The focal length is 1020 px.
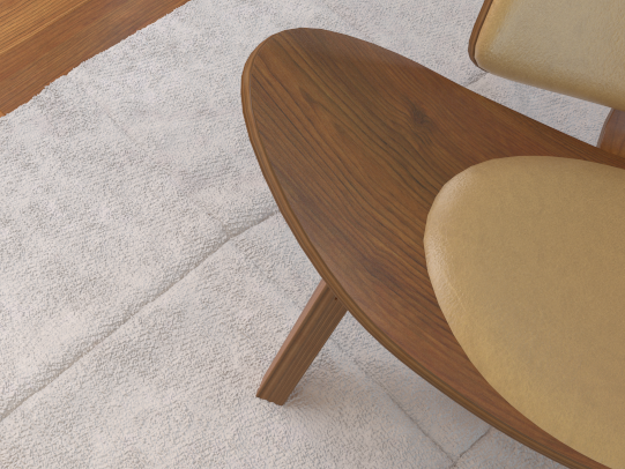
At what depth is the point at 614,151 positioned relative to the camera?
1.35m

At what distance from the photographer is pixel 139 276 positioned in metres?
1.45

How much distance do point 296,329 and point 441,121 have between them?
31 centimetres

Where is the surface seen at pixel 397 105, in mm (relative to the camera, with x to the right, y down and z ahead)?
(96, -146, 1160)

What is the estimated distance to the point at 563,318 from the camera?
3.54 ft

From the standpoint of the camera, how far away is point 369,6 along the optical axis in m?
1.77

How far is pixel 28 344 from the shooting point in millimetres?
1394

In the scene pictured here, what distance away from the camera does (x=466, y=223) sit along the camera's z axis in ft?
3.61

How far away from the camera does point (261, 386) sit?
1.36 m

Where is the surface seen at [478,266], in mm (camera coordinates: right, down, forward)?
(169, 32, 1071)

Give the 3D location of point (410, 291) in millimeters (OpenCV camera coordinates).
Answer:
(96, 56, 1033)

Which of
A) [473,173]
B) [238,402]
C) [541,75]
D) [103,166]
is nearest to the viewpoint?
[473,173]

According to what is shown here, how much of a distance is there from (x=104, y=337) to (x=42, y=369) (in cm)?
9

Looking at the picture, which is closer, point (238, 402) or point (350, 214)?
point (350, 214)

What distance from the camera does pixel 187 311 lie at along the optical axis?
1.43m

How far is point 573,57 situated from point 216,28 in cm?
68

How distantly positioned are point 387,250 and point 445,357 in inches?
4.7

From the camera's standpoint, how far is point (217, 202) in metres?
1.52

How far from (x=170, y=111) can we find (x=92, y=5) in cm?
28

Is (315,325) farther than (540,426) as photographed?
Yes

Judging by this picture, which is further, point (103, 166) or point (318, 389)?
point (103, 166)

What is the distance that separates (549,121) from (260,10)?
52 centimetres

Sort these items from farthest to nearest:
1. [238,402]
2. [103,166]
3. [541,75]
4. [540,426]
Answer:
[103,166] → [238,402] → [541,75] → [540,426]
